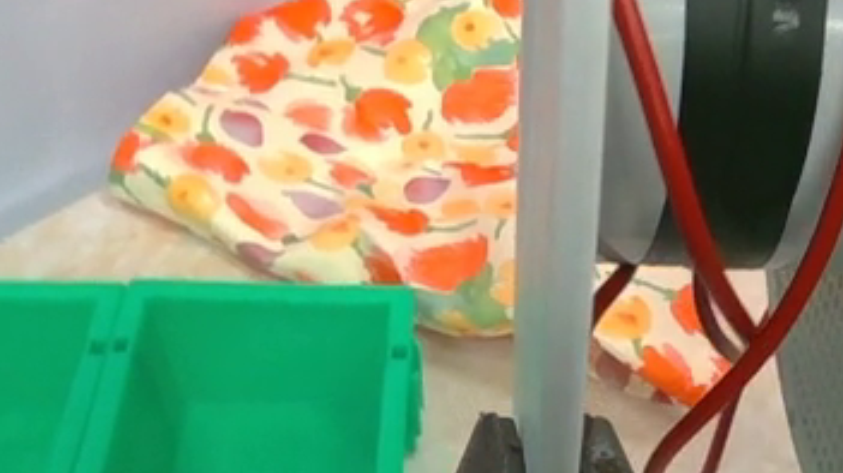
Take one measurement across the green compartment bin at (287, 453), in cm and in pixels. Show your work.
Actual size ≈ 11.9 cm
Endpoints: (82, 453), (404, 453)
Size in pixels = 404 - 82 = 322 px
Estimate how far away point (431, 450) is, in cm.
48.4
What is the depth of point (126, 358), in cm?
41.0
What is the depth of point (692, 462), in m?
0.49
